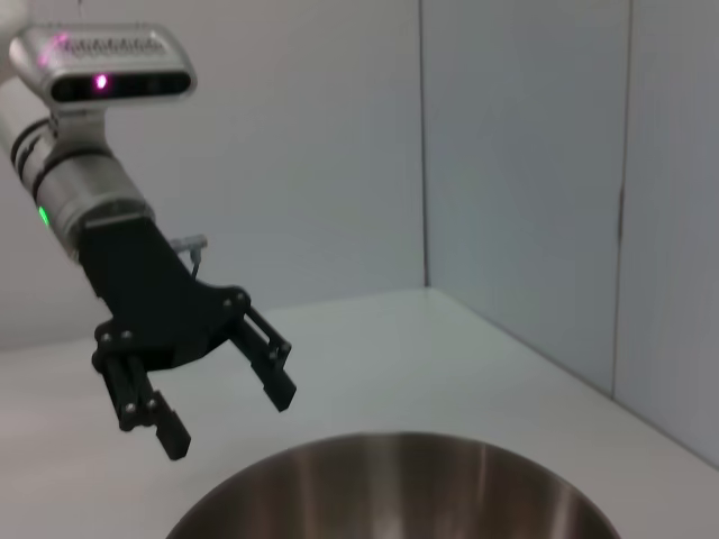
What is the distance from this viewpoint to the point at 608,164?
58.2 centimetres

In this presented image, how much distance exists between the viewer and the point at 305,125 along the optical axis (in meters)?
0.854

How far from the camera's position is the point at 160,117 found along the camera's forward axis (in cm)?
79.7

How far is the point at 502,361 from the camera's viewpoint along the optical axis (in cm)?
72.0

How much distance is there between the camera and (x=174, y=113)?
802 millimetres

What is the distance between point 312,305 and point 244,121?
251mm

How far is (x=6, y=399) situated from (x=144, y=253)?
39.3 cm

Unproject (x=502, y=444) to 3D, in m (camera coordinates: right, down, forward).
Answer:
(0.113, 0.144, 0.569)

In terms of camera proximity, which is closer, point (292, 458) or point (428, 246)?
point (292, 458)

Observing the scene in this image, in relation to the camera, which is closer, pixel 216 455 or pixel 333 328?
pixel 216 455

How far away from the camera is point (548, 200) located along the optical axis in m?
0.673

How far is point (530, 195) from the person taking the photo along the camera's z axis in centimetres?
70.2

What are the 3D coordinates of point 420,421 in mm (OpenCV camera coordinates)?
(48, 135, 610)

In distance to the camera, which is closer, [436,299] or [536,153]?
[536,153]

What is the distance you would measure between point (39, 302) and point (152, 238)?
1.599ft

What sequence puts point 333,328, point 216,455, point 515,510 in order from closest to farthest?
1. point 515,510
2. point 216,455
3. point 333,328

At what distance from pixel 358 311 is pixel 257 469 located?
0.491 metres

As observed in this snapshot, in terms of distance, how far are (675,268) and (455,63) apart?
0.383 m

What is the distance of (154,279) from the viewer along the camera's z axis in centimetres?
39.6

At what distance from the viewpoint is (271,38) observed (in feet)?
2.656

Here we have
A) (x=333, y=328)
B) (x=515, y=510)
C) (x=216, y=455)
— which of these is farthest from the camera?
(x=333, y=328)

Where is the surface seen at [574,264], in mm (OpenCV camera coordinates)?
(198, -6, 653)
